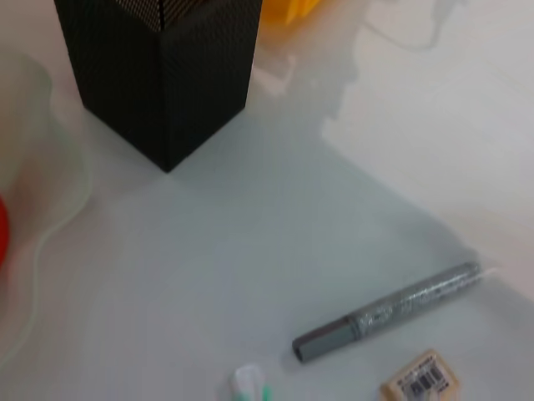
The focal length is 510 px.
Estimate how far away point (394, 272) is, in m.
0.284
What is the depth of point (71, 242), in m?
0.267
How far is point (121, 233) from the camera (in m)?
0.273
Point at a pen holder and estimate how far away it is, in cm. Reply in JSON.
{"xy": [162, 67], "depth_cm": 21.7}
